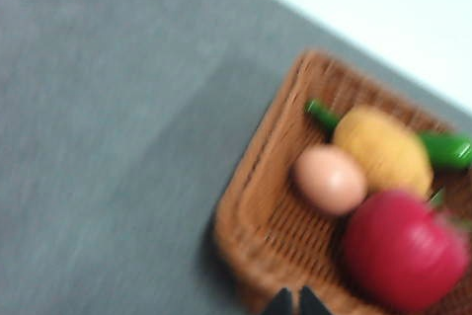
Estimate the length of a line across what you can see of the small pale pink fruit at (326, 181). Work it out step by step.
True size ≈ 4.5 cm
Opposite edges: (307, 201), (349, 159)
Size in pixels = sqrt((349 - 307)^2 + (201 - 159)^2) = 59 px
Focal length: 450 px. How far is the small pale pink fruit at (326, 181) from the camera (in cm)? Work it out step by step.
Depth = focal length * true size / size in pixels = 450 * 4.5 / 59 = 34.3 cm
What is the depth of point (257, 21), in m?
0.586
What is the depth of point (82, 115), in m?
0.308
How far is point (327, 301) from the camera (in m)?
0.211
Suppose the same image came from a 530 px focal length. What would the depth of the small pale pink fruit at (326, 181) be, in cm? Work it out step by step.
Depth = focal length * true size / size in pixels = 530 * 4.5 / 59 = 40.4 cm
